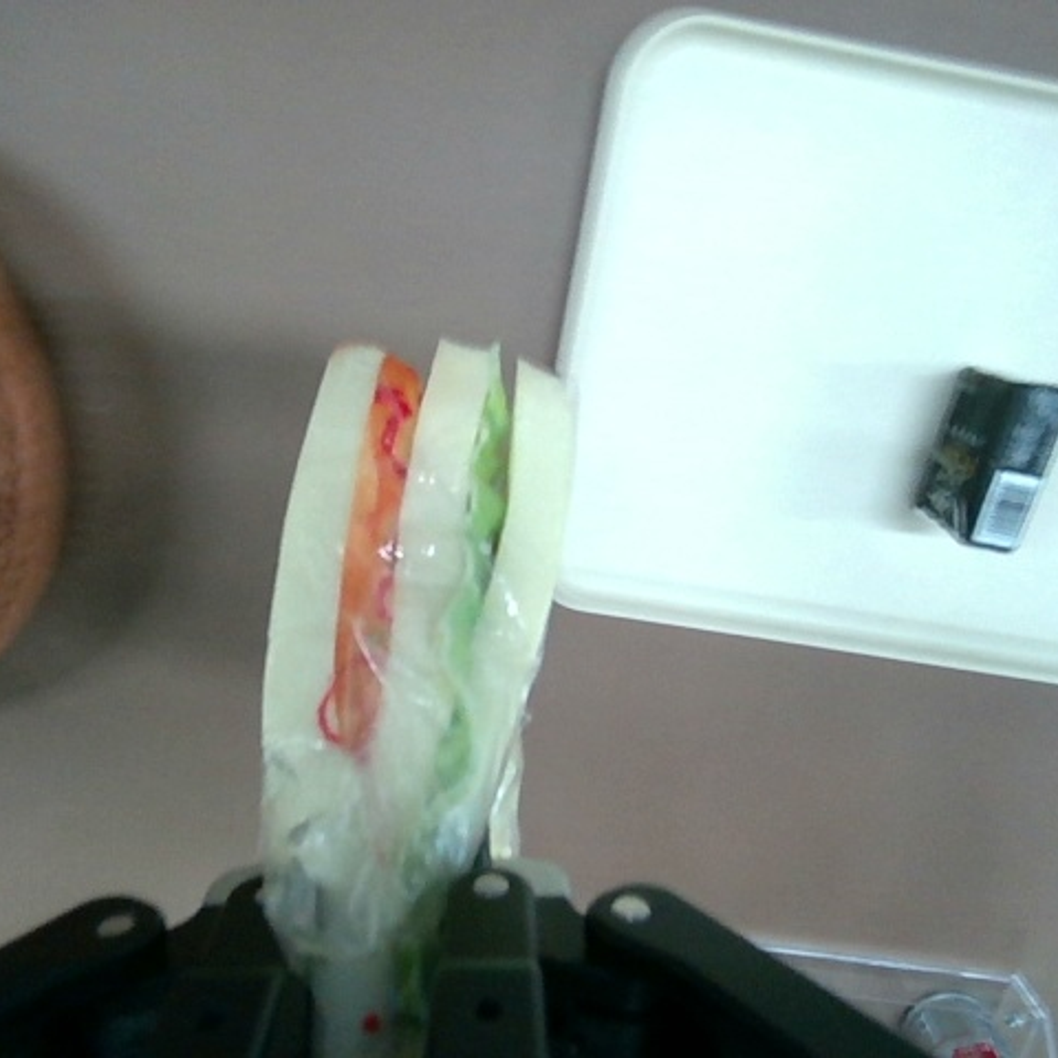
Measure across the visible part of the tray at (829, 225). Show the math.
True size ≈ 27.1 cm
Edges: (866, 654), (957, 65)
Apparent size = √((957 − 866)² + (654 − 65)²) = 596 px
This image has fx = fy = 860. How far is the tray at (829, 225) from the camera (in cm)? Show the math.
Distance from the camera = focal length × true size / apparent size = 860 × 27.1 / 596 = 39.1 cm
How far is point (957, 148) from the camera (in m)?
0.37
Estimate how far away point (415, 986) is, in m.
0.11
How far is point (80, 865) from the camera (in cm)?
48.5
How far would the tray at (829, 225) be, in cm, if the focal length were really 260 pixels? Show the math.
Distance from the camera = focal length × true size / apparent size = 260 × 27.1 / 596 = 11.8 cm
